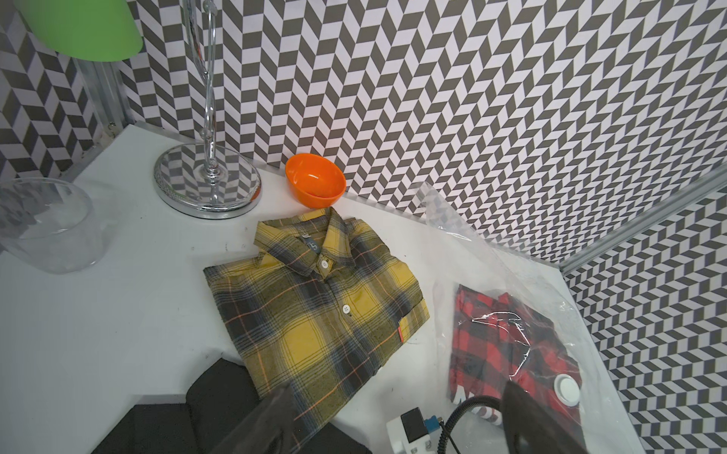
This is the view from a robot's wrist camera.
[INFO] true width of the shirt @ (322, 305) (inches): 10.9
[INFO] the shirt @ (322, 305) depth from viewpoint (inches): 14.4
